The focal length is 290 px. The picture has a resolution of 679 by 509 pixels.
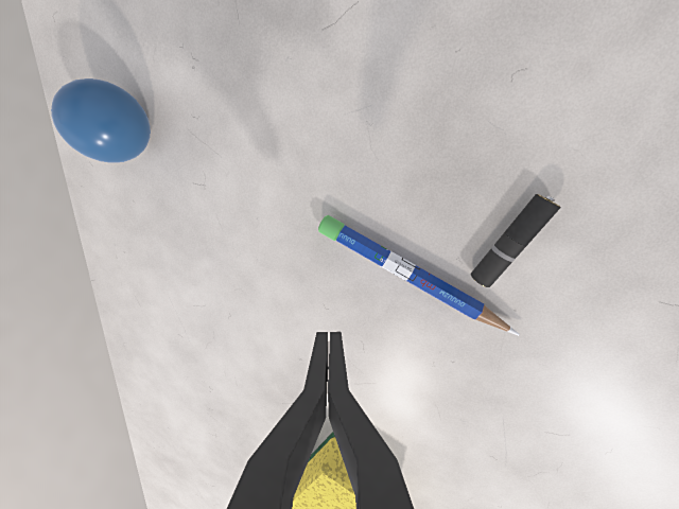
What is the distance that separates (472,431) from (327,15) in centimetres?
23.4

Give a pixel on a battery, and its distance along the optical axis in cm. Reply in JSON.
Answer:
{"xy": [515, 239], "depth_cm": 12.3}

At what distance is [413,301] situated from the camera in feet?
0.523

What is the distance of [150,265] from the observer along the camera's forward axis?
21.3 cm

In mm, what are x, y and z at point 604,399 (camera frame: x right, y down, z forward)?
(134, 73, 147)

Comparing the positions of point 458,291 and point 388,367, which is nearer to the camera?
point 458,291

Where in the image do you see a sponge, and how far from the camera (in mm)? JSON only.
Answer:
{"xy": [325, 480], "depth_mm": 193}

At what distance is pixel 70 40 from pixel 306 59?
14.3 cm

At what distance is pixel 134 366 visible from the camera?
10.68 inches

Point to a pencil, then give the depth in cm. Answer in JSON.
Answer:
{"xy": [411, 273], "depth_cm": 14.3}

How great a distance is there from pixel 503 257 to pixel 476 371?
75 millimetres

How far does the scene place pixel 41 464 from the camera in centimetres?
51.1

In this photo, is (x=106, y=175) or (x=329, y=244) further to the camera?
(x=106, y=175)

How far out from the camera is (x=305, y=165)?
14.9cm

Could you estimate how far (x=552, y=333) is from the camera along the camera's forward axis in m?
0.143

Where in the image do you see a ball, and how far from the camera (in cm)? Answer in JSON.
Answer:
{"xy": [101, 120], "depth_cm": 13.7}

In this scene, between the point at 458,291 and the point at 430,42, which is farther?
the point at 458,291

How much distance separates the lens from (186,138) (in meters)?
0.164

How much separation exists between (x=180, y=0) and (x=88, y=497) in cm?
93.2

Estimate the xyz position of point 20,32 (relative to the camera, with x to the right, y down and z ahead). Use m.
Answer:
(-0.380, -0.265, 0.348)

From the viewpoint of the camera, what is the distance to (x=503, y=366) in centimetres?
15.7
